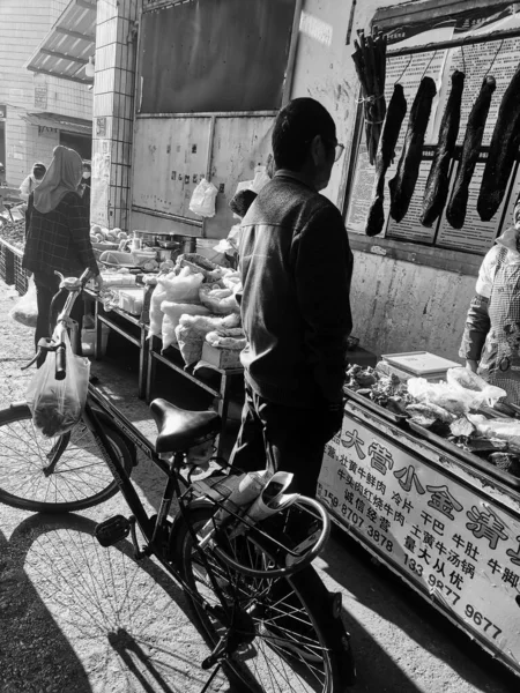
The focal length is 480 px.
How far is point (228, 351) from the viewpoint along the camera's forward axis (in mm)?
3592

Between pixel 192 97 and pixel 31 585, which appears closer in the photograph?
pixel 31 585

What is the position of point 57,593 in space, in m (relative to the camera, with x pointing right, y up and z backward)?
(-1.05, -1.28, -2.47)

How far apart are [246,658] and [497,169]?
3.23 metres

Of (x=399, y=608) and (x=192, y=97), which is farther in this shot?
(x=192, y=97)

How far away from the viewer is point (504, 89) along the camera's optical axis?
3.45 meters

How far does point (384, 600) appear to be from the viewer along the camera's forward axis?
266cm

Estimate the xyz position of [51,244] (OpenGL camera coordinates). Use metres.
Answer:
(-2.07, 1.02, -4.72)

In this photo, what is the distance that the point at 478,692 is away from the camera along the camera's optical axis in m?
2.17

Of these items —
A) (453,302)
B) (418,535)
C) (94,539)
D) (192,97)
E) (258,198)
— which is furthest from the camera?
(192,97)

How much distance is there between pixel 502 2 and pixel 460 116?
2.57 feet

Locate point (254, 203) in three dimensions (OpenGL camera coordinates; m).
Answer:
(-0.02, 0.61, -2.03)

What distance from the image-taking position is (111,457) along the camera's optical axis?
238 centimetres

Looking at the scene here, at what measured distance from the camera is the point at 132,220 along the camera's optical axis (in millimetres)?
8883

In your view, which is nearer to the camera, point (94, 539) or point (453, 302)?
point (94, 539)

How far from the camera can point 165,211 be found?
792cm

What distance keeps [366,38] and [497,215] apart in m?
1.68

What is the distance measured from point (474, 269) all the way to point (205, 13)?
553 cm

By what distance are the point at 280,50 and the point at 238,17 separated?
3.79 ft

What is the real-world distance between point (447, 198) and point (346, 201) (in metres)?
1.22

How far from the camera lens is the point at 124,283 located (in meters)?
5.10

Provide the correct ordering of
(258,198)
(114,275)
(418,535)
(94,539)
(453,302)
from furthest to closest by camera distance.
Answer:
(114,275), (453,302), (94,539), (418,535), (258,198)

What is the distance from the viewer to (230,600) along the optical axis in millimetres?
1970
